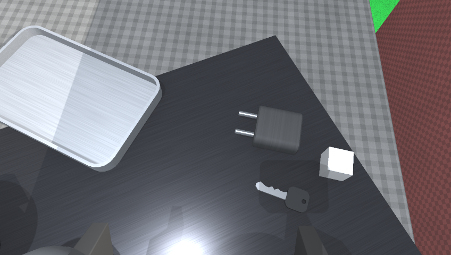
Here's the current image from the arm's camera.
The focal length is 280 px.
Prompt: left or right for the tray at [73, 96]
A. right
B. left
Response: B

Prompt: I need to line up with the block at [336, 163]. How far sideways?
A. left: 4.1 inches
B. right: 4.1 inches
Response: B

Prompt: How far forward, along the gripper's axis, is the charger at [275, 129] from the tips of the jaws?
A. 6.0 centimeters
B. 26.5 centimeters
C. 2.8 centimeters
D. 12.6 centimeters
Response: D

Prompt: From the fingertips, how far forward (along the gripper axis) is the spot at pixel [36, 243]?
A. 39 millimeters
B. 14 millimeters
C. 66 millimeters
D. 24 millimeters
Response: C

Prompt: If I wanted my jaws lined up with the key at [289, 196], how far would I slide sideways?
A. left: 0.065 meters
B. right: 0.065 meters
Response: B

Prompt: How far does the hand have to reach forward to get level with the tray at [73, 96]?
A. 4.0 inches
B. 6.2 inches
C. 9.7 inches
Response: B

